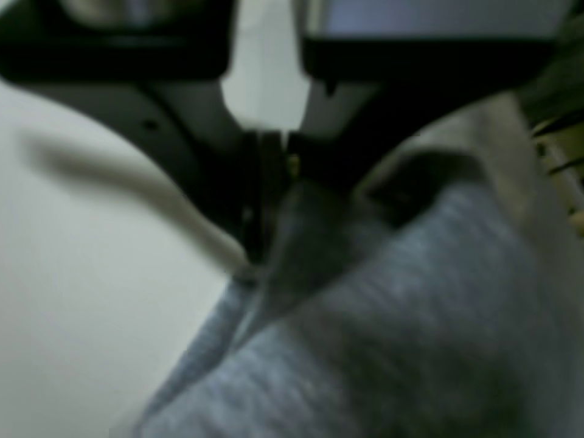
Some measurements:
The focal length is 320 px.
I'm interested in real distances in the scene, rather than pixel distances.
point (131,205) to point (103,173) dist:
0.5 inches
estimated depth of point (8,116):
3.2 inches
est. distance point (177,290) to point (92,403):
1.4 inches
depth of point (92,403):
3.2 inches
depth at point (177,290):
3.8 inches
estimated depth of point (103,173):
3.6 inches
measured depth of point (8,159):
3.2 inches
